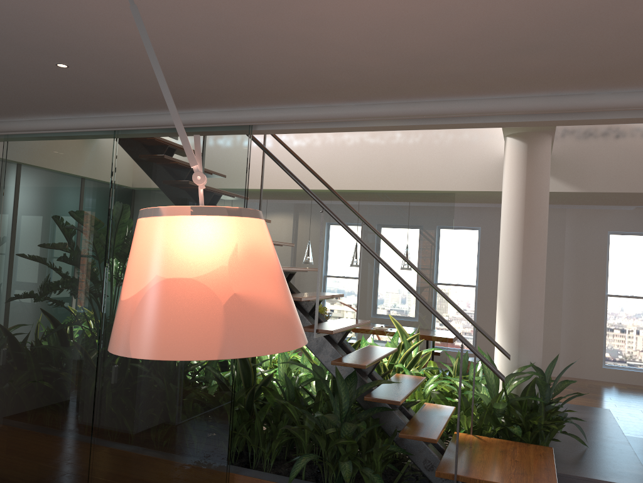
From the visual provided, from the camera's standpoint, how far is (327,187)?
13.0 feet

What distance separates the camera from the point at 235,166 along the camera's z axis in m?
3.07

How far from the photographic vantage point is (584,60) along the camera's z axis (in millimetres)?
2037

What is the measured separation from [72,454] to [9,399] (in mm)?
601

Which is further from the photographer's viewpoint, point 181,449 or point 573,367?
point 573,367

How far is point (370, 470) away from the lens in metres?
2.89

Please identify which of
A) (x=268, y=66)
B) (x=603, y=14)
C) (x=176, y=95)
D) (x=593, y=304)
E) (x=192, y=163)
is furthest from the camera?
(x=593, y=304)

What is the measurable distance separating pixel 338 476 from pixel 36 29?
2.52m

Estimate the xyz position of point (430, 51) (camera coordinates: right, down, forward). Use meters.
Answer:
(0.40, -0.69, 2.04)

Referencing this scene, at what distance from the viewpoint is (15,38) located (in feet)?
7.06

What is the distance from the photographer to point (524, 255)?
3.93 metres

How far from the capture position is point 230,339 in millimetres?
855

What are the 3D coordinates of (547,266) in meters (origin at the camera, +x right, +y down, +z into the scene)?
(3.62, 0.41, 8.92)

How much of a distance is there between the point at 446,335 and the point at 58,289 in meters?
3.23

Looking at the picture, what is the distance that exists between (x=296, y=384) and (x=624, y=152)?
3187 millimetres

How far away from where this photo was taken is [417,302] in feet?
16.9

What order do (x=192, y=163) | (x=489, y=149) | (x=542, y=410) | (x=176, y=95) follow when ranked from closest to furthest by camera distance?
1. (x=192, y=163)
2. (x=176, y=95)
3. (x=542, y=410)
4. (x=489, y=149)

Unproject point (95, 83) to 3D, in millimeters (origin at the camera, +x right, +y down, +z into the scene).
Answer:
(-1084, -758, 2673)

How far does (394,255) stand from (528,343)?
1653 mm

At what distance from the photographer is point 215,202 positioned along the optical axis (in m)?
3.10

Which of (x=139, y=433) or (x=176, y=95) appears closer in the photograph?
(x=176, y=95)

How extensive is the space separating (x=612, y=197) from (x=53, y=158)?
4.39 meters

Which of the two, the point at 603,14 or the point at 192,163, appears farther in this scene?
the point at 603,14
